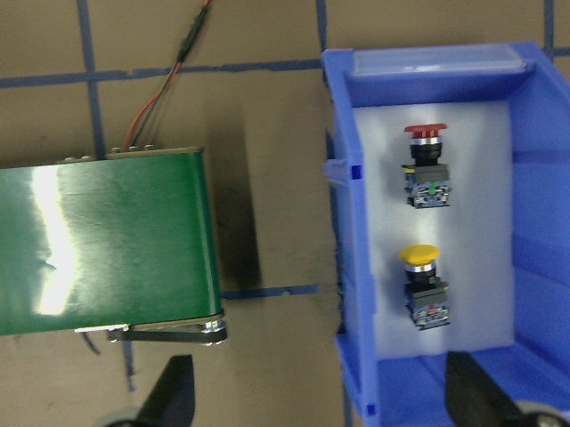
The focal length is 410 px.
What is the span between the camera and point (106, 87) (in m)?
0.424

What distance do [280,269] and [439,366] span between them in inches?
7.69

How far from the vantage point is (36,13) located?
41.5 centimetres

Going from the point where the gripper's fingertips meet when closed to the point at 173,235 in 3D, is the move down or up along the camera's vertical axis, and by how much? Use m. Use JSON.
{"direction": "up", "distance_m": 0.038}

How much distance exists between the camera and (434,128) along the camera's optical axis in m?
0.401

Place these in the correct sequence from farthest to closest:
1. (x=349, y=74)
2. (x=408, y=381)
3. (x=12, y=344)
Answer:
(x=12, y=344) → (x=408, y=381) → (x=349, y=74)

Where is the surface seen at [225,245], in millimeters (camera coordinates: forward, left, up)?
(450, 66, -35)

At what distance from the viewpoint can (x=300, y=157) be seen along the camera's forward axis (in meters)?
0.441

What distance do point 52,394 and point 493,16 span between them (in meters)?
0.629

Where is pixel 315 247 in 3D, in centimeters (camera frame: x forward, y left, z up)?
(45.3, -3.2, -3.7)

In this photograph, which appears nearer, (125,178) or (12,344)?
(125,178)

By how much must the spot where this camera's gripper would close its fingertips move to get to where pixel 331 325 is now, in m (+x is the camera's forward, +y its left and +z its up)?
(0.303, -0.038, -0.067)

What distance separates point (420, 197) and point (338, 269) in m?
0.117

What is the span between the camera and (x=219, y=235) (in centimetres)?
44.8

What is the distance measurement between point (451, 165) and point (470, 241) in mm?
86

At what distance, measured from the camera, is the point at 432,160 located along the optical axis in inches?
15.84

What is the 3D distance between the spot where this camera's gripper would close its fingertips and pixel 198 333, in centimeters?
24.7

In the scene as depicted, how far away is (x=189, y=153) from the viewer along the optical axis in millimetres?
364

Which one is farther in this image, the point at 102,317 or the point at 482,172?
the point at 482,172

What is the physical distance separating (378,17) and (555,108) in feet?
0.621

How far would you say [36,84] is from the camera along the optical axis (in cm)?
42.2

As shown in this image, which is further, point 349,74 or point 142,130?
point 142,130

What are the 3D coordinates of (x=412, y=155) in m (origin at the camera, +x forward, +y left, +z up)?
(0.414, -0.126, 0.058)

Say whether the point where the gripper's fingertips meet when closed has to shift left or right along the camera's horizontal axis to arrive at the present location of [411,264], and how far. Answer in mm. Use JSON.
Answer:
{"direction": "right", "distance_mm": 116}

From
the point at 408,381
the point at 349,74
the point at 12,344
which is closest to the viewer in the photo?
the point at 349,74

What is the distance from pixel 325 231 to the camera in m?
0.451

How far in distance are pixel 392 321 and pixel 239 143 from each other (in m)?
0.253
